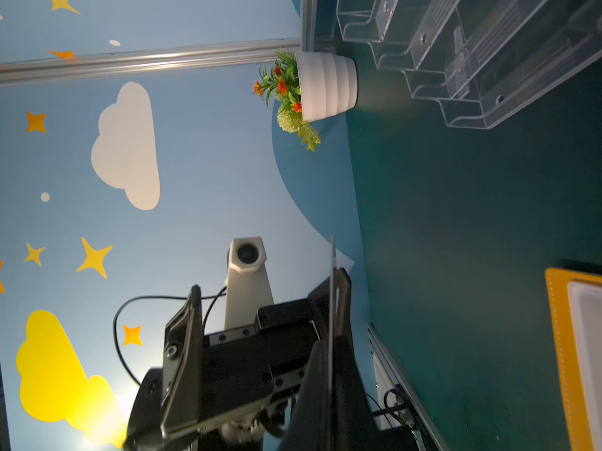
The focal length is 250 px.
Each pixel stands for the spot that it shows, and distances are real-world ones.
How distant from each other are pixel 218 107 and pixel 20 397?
2.795ft

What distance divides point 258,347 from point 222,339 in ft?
0.096

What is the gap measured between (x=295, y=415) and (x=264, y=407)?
148mm

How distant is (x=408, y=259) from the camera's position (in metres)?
0.365

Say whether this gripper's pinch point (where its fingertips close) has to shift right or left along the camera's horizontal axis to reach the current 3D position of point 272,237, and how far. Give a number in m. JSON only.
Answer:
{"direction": "left", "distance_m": 0.083}

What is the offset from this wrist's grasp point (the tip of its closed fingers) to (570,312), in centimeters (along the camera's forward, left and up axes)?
(3.3, -14.1, -0.2)

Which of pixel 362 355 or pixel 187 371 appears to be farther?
pixel 362 355

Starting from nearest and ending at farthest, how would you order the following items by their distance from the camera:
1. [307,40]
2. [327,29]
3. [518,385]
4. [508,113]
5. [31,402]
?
[508,113] < [518,385] < [307,40] < [327,29] < [31,402]

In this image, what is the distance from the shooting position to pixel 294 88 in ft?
1.589

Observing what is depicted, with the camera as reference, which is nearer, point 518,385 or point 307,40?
point 518,385

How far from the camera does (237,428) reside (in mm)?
214

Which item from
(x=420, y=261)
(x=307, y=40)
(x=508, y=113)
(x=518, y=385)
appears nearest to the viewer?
(x=508, y=113)

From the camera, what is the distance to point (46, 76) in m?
0.670

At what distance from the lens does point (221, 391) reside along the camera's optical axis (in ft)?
0.579

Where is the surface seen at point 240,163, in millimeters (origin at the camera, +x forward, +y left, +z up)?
(696, 160, 161)

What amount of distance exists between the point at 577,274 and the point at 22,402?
1.114m

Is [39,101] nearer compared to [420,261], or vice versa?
[420,261]

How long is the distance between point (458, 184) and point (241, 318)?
8.94 inches

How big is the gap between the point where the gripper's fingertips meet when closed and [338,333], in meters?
0.093

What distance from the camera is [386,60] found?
0.173 meters

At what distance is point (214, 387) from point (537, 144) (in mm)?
246

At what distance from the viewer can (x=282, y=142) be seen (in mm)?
690

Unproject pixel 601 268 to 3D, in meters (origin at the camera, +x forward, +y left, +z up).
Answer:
(0.117, -0.152, -0.021)

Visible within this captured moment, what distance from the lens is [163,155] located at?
27.41 inches

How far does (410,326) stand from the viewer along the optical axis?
399 millimetres

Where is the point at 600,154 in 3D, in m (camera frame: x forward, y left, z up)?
(0.107, -0.144, 0.031)

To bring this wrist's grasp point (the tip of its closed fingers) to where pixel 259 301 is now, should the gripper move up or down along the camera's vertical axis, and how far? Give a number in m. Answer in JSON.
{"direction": "down", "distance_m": 0.022}
